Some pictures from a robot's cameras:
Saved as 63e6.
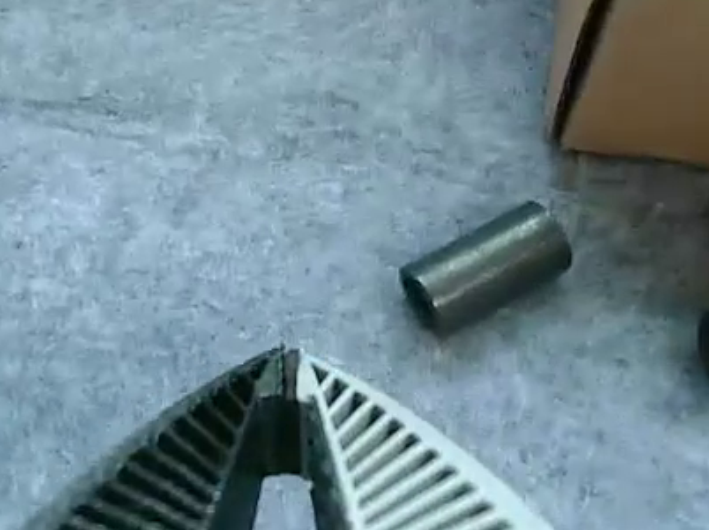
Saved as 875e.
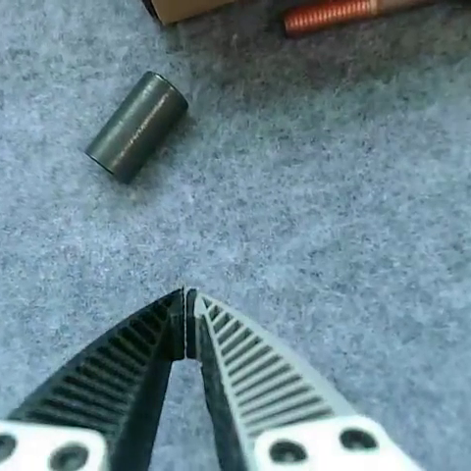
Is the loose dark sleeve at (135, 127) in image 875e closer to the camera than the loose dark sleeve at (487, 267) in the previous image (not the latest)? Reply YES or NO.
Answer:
YES
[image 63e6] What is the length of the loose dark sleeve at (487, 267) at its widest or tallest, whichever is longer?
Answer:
~36 mm
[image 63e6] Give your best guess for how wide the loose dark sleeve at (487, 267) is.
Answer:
~16 mm
